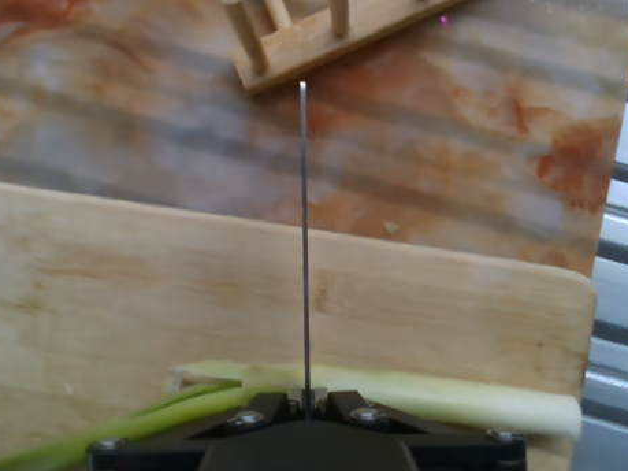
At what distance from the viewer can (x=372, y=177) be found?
0.319 meters

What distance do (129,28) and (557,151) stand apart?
9.08 inches

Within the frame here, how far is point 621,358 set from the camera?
31.4cm

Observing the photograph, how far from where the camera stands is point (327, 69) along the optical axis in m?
0.320

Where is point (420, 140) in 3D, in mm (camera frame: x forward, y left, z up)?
(318, -55, 49)

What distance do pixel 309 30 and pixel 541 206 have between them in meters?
0.146

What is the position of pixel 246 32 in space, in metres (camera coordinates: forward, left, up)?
(0.249, 0.027, 0.082)

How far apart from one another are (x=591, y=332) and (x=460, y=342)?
63 millimetres

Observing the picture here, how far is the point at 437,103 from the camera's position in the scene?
1.041ft

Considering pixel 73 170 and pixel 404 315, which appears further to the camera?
pixel 73 170

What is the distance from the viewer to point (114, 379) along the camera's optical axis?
0.308 metres

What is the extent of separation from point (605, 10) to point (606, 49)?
0.020m

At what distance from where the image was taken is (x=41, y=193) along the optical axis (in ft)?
1.043

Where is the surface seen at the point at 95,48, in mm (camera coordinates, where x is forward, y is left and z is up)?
(326, 115, 98)

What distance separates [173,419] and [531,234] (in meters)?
0.197

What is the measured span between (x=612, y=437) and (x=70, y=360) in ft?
0.901

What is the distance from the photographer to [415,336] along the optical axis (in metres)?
0.301

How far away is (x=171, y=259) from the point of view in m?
0.307

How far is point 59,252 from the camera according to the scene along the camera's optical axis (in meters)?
0.309

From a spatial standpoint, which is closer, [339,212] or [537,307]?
[537,307]
